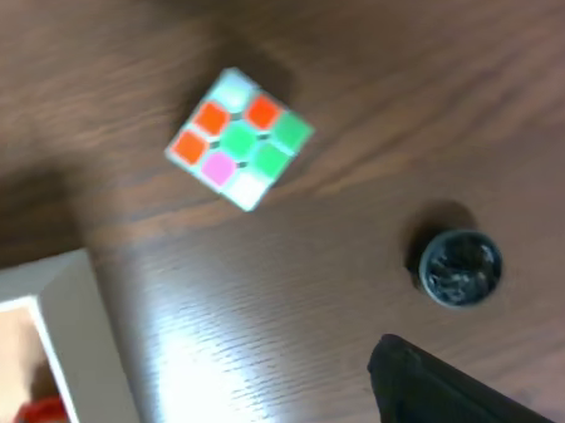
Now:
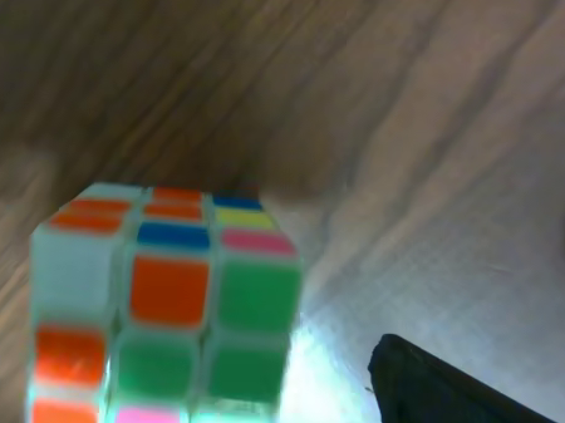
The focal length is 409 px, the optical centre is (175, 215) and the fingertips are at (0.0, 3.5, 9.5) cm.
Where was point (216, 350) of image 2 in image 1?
[264, 144]
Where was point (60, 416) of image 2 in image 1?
[193, 142]
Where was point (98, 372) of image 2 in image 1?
[217, 130]
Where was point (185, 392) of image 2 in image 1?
[243, 156]
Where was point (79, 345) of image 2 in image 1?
[217, 115]
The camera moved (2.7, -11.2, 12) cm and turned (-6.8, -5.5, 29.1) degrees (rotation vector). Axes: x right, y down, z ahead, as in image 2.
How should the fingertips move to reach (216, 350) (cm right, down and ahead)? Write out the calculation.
Same point in image 1: (264, 144)
Lens distortion: small
Without the rotation = (264, 144) rotated by (6.8, 5.5, -29.1) degrees = (247, 46)
Shift in y = 46 − 350 = -304 px
Pixels from centre = 46 − 215 = -169 px
Depth = (focal length × move down − pixels from centre × move ahead) ÷ shift = (409 × (-11.2) − (-169) × 12) ÷ (-304) = (-4580.8 − (-2028)) ÷ (-304) = -2552.8 ÷ (-304) = 8.4 cm
Right of the camera = (x − centre x) × depth ÷ focal length = (216 − 175) × 8.4 ÷ 409 = 0.8 cm
Down from the camera = (y − centre y) × depth ÷ focal length = (350 − 215) × 8.4 ÷ 409 = 2.8 cm
From the fingertips = (right, down, depth) − fingertips = (0.8, 2.8, 8.4) − (0.0, 3.5, 9.5) = (0.8, -0.7, -1.1) cm
Would the fingertips close on that exact spot? maybe
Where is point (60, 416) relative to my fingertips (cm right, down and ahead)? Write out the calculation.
Same point in image 1: (193, 142)
Lens distortion: small
Without the rotation = (193, 142) rotated by (6.8, 5.5, -29.1) degrees = (180, 83)
Shift in y = 83 − 416 = -333 px
Pixels from centre = 83 − 215 = -132 px
Depth = (focal length × move down − pixels from centre × move ahead) ÷ shift = (409 × (-11.2) − (-132) × 12) ÷ (-333) = (-4580.8 − (-1584)) ÷ (-333) = -2996.8 ÷ (-333) = 9.0 cm
Right of the camera = (x − centre x) × depth ÷ focal length = (60 − 175) × 9.0 ÷ 409 = -2.5 cm
Down from the camera = (y − centre y) × depth ÷ focal length = (416 − 215) × 9.0 ÷ 409 = 4.4 cm
From the fingertips = (right, down, depth) − fingertips = (-2.5, 4.4, 9.0) − (0.0, 3.5, 9.5) = (-2.5, 0.9, -0.5) cm
Would the fingertips close on that exact spot? maybe
